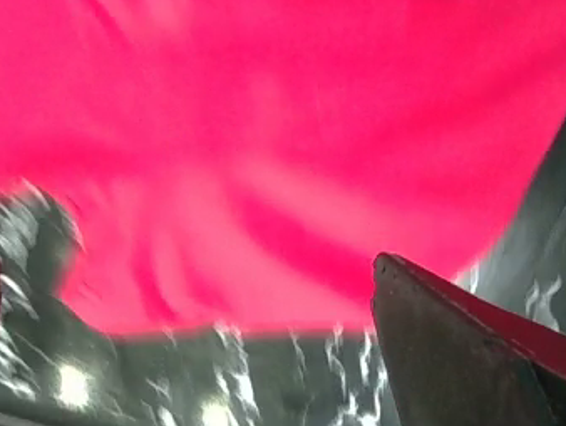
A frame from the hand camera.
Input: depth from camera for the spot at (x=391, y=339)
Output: 14.3 cm.
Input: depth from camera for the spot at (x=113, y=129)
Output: 30.6 cm.
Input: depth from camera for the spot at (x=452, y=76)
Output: 26.1 cm.
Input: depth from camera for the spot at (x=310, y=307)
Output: 31.7 cm.
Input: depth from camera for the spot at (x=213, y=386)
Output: 35.6 cm.
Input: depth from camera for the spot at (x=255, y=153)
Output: 29.1 cm.
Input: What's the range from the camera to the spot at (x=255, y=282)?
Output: 32.0 cm.
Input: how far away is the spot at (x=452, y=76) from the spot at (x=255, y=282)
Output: 13.0 cm.
